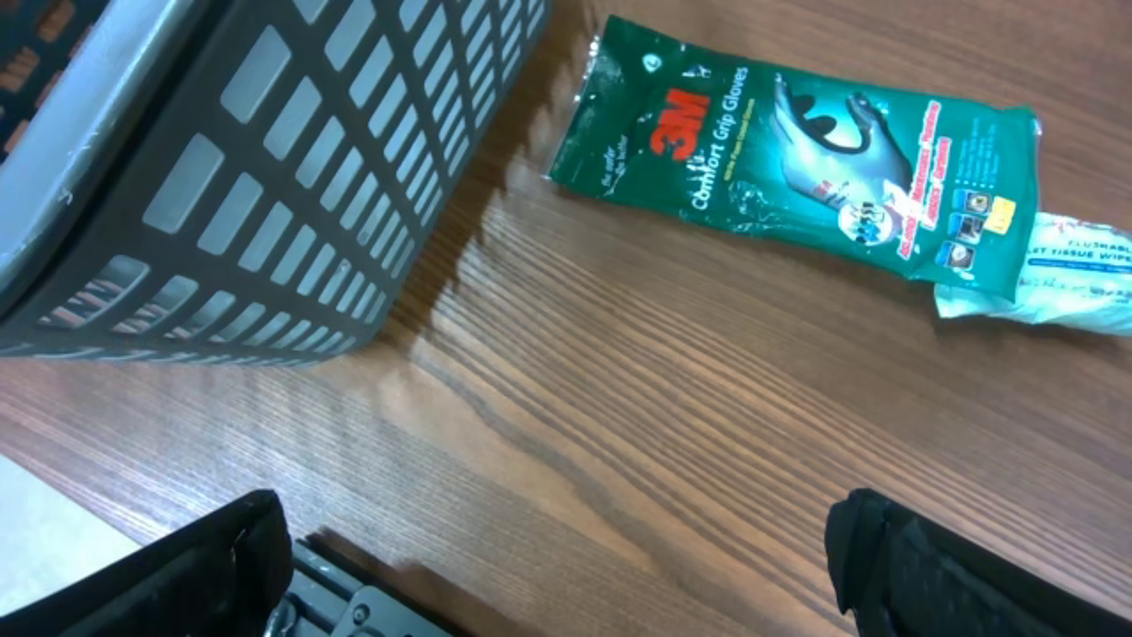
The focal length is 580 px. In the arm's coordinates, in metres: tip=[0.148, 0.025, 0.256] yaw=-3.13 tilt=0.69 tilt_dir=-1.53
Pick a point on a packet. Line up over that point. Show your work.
Packet: pixel (874, 174)
Where the gripper would land: (576, 475)
Error right in the image ≈ 0.194 m
Error up in the image ≈ 0.191 m
Image right, in the arm's axes = (cos(yaw), sin(yaw)) = (cos(-3.13), sin(-3.13)) = (-1.000, -0.012)
Image up, in the arm's axes = (-sin(yaw), cos(yaw)) = (0.012, -1.000)
Move = error right × image right + error up × image up = 0.194 × (-1.000, -0.012) + 0.191 × (0.012, -1.000) = (-0.192, -0.193) m
Goal = tip + move = (0.148, 0.025) + (-0.192, -0.193) = (-0.044, -0.168) m
Length of the move = √((-0.192)² + (-0.193)²) = 0.272 m
Already lined up (within 0.02 m)? 0.272 ≥ 0.02, so no
